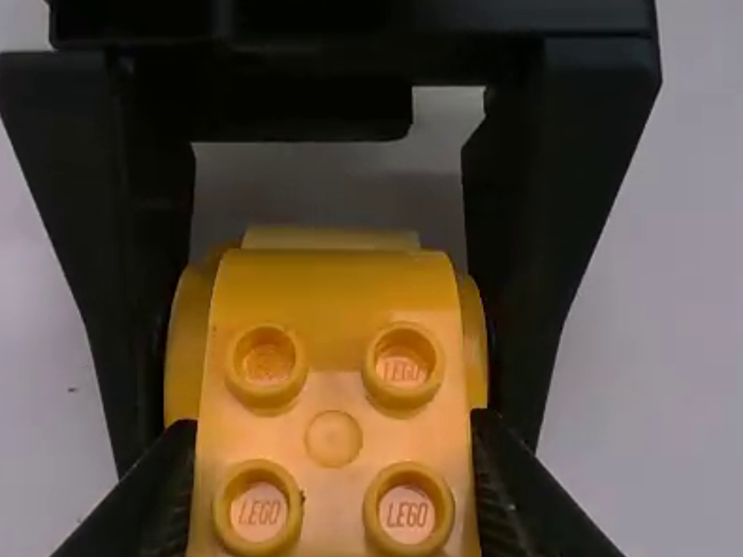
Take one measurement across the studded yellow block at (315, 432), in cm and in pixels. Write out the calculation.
Actual size: about 3.1 cm
Edges: (198, 432), (469, 432)
Size in pixels = 469 - 198 = 271 px
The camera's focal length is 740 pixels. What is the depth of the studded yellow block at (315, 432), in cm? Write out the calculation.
Depth = focal length * actual size / size in pixels = 740 * 3.1 / 271 = 8.5 cm
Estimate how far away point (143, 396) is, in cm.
12.1
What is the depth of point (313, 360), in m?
0.088
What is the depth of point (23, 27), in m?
0.221
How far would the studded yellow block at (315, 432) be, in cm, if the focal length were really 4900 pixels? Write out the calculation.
Depth = focal length * actual size / size in pixels = 4900 * 3.1 / 271 = 56.1 cm
